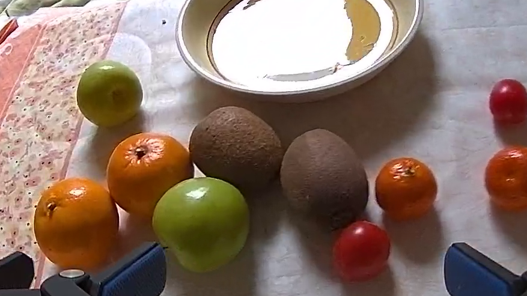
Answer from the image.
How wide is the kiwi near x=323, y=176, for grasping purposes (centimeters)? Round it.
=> Roughly 6 cm.
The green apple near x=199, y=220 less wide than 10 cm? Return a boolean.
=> True
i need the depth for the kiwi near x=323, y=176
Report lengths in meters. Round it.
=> Roughly 0.26 m.
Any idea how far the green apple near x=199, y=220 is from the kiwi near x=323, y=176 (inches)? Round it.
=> Roughly 3 in.
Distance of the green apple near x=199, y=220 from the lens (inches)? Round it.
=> Roughly 9 in.
